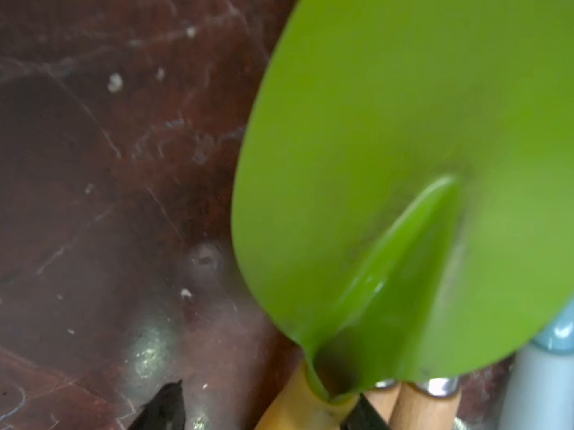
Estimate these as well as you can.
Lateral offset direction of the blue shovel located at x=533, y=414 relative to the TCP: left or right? right
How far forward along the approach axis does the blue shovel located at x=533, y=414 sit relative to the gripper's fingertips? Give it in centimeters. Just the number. 1.1
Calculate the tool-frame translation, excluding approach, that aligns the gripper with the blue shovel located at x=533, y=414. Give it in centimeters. right 11.9, down 2.7
